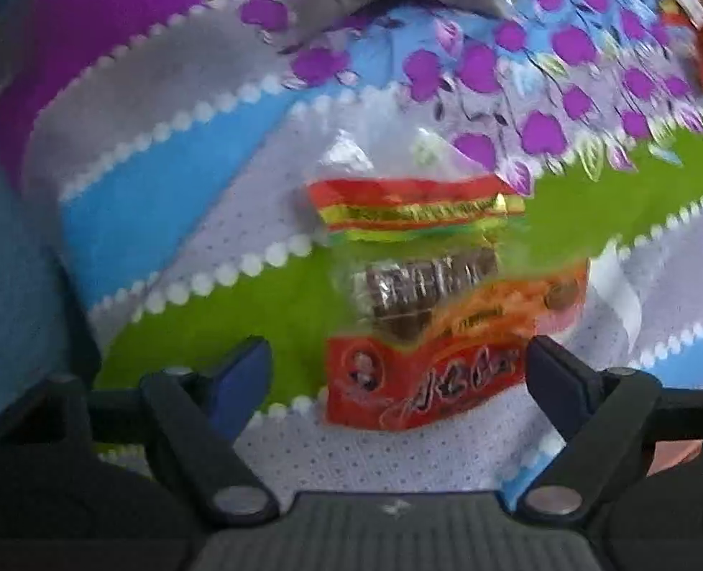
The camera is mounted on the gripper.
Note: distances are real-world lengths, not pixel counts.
Tell me how far it is between the point at (216, 177) and the point at (578, 157).
=> 0.148 metres
Tell me how far it is between the point at (428, 45) and the point at (115, 428).
=> 0.168 metres
Tell me how far it is between the point at (599, 166) and the point at (480, 287).
=> 0.083 metres
i need the depth for the point at (599, 166)
=> 0.210 metres
Which is the more faraway one, the point at (216, 177) or the point at (543, 497)?
=> The point at (216, 177)
Relative to the camera, is the point at (578, 157) farther off than the point at (115, 428)?
=> Yes
Guess how far the point at (428, 45) is from the lens.
=> 0.185 metres
Is the point at (480, 287) out past 0.099 metres from the camera?
=> Yes
